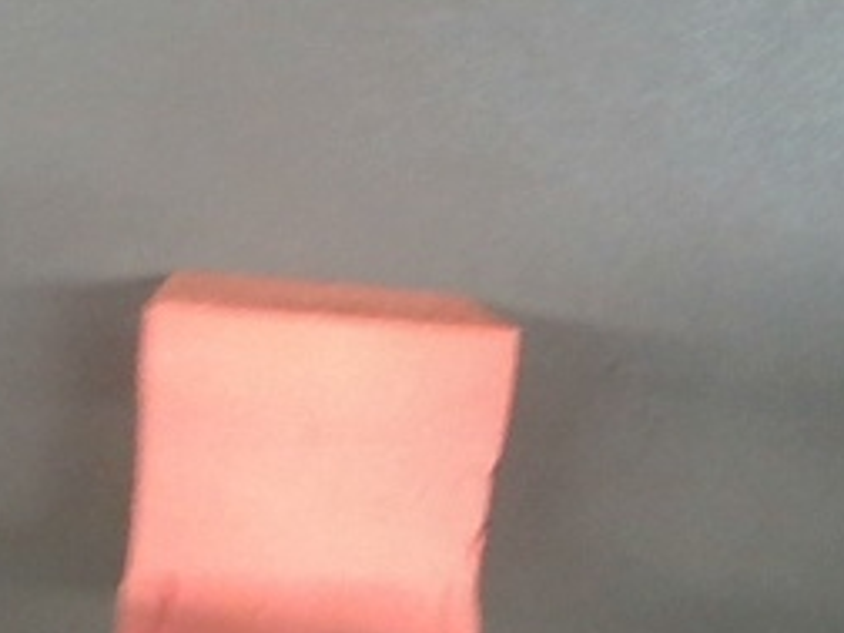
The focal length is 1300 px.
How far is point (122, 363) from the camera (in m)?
0.263
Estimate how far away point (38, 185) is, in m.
0.259
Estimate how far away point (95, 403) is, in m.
0.264
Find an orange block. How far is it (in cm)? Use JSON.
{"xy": [319, 423], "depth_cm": 20.5}
